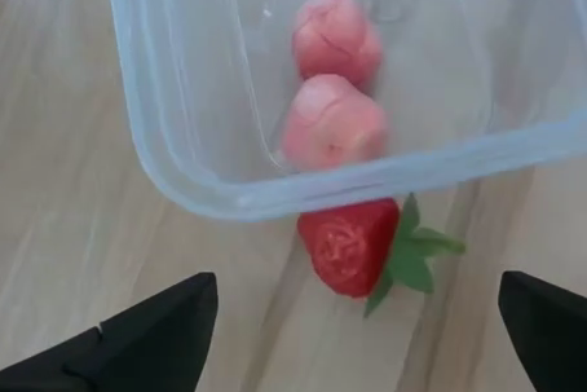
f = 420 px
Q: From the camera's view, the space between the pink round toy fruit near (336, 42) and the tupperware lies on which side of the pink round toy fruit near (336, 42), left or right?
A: Right.
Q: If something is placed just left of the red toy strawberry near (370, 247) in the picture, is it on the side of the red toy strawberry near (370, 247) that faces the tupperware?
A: No.
